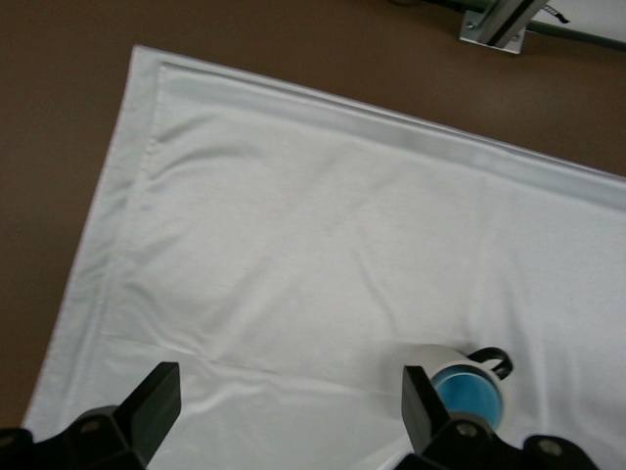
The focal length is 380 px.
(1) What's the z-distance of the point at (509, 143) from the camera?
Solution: 0.486 meters
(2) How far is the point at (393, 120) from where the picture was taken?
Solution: 0.486 meters
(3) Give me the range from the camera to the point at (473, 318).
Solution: 0.479 meters
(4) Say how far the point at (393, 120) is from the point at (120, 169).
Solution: 0.356 meters
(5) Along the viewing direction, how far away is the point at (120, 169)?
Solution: 0.484 meters
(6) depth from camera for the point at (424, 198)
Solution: 0.484 meters
